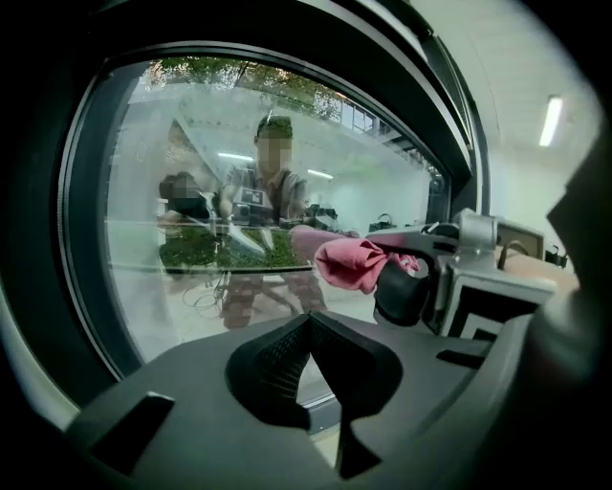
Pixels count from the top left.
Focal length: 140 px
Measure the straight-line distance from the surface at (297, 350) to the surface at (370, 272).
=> 10.9 centimetres.
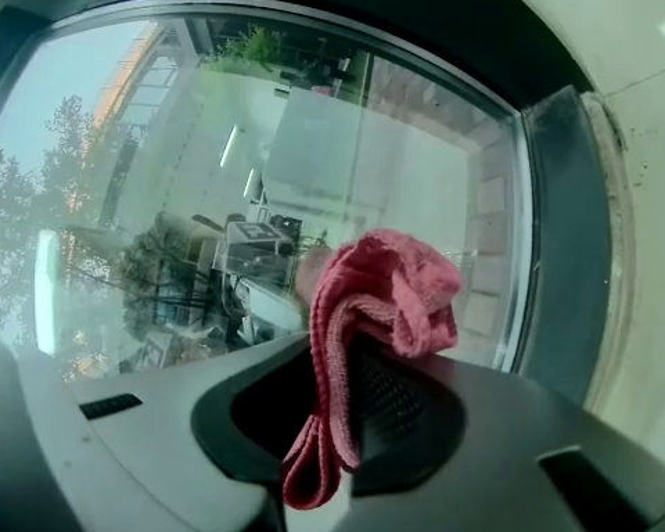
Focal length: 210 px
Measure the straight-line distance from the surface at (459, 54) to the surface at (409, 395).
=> 27.5 centimetres.
